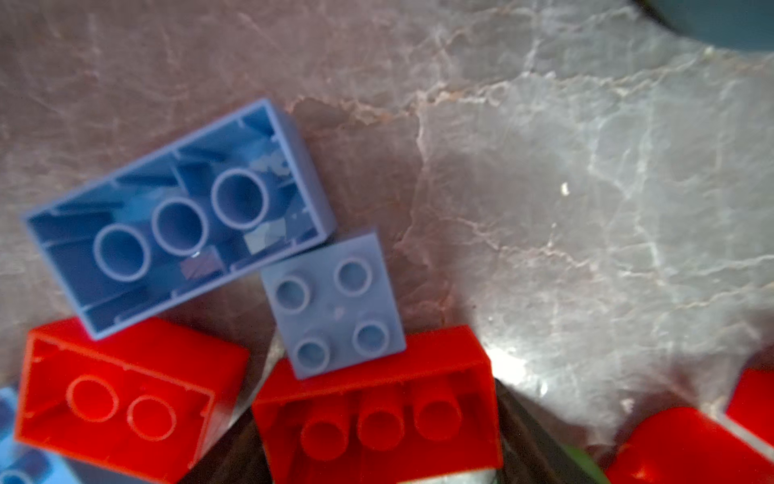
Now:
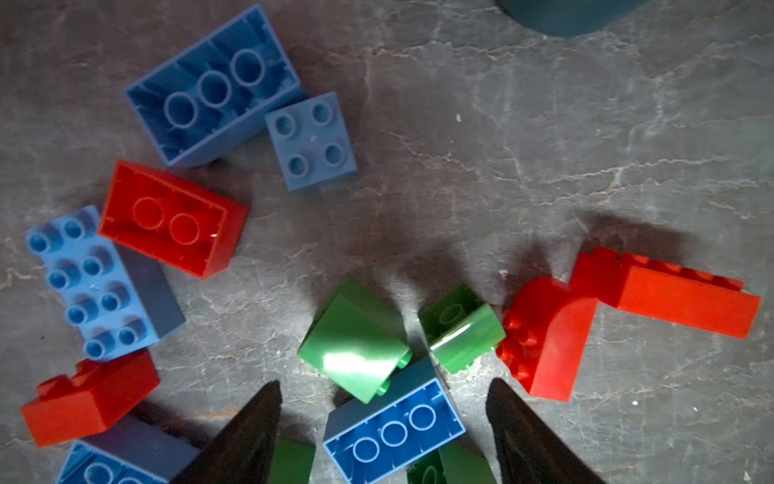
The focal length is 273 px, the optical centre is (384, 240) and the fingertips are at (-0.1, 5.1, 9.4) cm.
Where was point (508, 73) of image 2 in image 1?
[647, 114]
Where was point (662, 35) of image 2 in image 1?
out of view
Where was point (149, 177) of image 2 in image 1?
[83, 354]
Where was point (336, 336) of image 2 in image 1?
out of view
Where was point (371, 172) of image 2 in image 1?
[430, 279]
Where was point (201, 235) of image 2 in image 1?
[179, 426]
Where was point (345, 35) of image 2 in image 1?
[383, 75]
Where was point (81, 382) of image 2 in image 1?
out of view
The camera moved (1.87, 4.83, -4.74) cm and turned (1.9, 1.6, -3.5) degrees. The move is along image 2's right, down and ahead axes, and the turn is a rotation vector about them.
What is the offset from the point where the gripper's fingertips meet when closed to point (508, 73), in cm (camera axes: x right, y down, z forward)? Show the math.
Same point in image 1: (647, 114)
Lens distortion: small
Without the rotation = (647, 114) rotated by (-1.9, -1.6, 3.5) degrees = (636, 143)
Shift in x = 636 - 508 = 128 px
Pixels from centre = 636 - 384 = 252 px
Depth = (focal length · move right - pixels from centre · move ahead) / shift = (273 · 1.87 - 252 · (-4.74)) / 128 = (510.51 - (-1194.48)) / 128 = 1704.99 / 128 = 13.3 cm
Right of the camera ≈ 6.1 cm
Down from the camera ≈ -7.6 cm
From the fingertips = (right, down, depth) - fingertips = (6.1, -7.6, 13.3) - (-0.1, 5.1, 9.4) = (6.2, -12.7, 3.9) cm
Between the fingers? no
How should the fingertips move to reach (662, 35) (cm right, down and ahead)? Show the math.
Same point in image 1: out of view, so can't triangulate
Depth by eye ≈ 13.3 cm
Right of the camera ≈ 13.7 cm
Down from the camera ≈ -9.4 cm
From the fingertips = (right, down, depth) - fingertips = (13.7, -9.4, 13.3) - (-0.1, 5.1, 9.4) = (13.8, -14.5, 3.9) cm
Between the fingers? no
